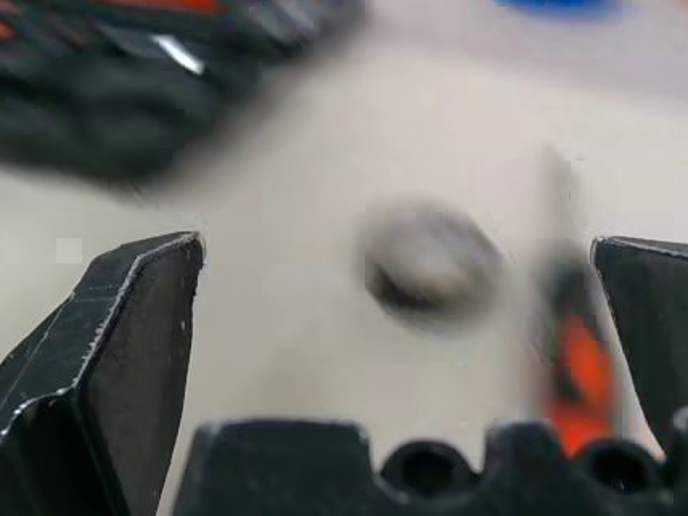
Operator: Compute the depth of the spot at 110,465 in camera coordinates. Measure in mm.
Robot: 63 mm
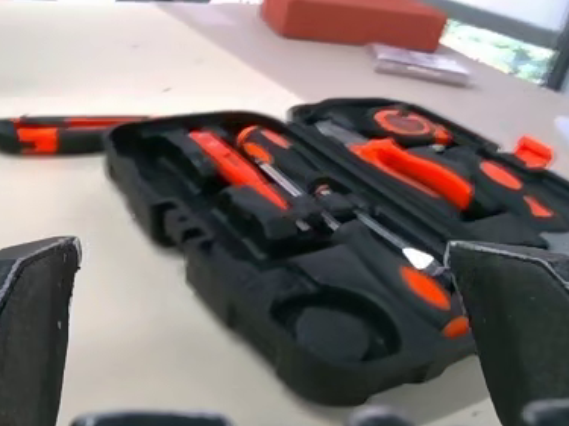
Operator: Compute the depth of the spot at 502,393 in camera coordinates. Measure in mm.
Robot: 89 mm
